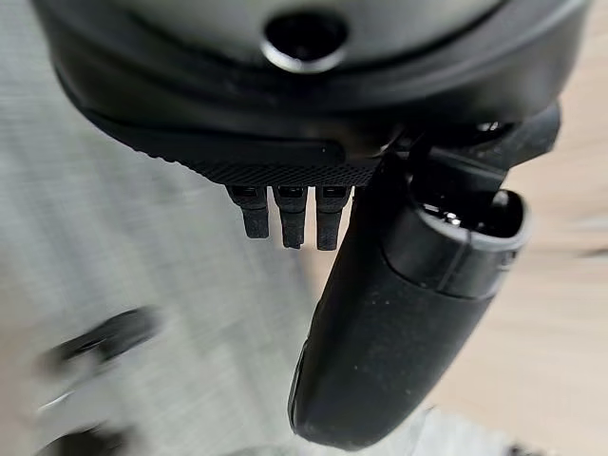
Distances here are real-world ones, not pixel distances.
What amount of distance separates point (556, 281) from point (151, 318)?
68.9cm

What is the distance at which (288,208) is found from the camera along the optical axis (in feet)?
0.461

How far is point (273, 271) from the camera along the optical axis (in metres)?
0.748

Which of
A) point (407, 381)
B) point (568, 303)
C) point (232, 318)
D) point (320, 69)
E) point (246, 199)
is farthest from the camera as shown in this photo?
point (232, 318)

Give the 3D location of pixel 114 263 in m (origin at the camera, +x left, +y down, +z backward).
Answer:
(0.374, 0.044, -0.532)

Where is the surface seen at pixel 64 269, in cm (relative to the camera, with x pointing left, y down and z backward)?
(42.8, 5.0, -48.7)

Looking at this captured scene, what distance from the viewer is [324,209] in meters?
0.146

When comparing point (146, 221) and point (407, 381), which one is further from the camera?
point (146, 221)

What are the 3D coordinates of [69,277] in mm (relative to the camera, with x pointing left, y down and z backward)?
(422, 65, -492)

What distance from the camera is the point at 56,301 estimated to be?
48.1cm

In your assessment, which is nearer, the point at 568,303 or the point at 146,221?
the point at 568,303

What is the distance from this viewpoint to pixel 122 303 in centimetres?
54.2

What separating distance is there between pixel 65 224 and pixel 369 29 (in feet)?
2.031

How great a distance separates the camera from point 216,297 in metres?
0.655

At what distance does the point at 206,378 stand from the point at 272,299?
0.226 metres

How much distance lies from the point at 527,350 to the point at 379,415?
524 mm

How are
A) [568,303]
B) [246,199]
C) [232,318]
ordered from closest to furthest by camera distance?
1. [246,199]
2. [568,303]
3. [232,318]

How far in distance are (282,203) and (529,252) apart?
422mm

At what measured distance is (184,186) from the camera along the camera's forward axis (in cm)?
60.3

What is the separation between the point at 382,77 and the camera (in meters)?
0.050

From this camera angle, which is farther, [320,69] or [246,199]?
[246,199]

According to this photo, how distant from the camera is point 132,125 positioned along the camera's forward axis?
2.25 inches

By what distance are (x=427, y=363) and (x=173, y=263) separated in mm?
620
